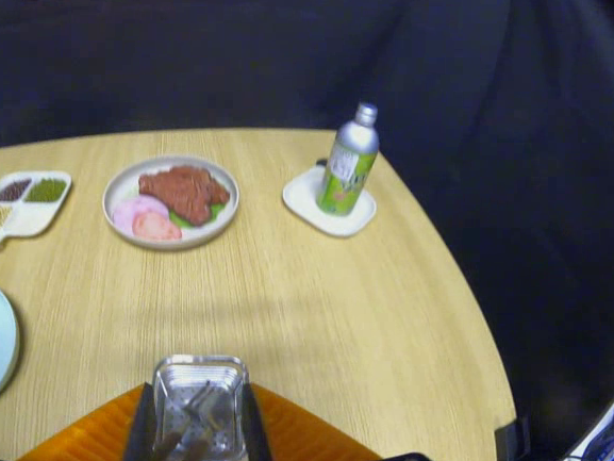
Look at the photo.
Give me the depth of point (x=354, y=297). around 0.462 m
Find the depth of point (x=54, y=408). around 0.258 m
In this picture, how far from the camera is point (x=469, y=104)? around 0.805 m
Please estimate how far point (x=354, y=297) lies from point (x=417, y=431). around 0.223 m
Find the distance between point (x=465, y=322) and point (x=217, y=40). around 0.716 m
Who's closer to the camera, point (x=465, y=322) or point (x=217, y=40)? point (x=465, y=322)
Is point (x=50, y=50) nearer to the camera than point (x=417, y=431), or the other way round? point (x=417, y=431)
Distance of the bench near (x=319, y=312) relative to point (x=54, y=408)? around 0.347 m
